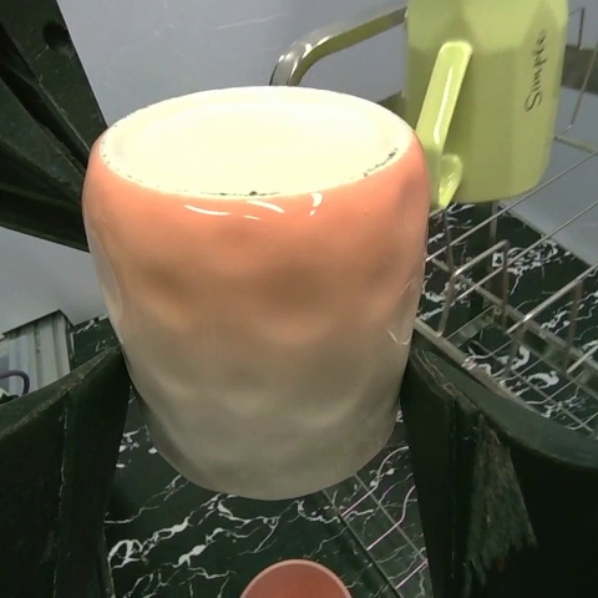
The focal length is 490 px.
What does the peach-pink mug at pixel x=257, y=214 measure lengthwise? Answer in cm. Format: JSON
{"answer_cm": 11.2}

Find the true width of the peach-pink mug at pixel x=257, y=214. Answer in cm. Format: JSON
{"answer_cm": 6.9}

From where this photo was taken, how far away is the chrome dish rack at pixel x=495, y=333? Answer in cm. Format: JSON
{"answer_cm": 62.0}

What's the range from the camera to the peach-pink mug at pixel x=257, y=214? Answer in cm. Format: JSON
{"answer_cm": 8.4}

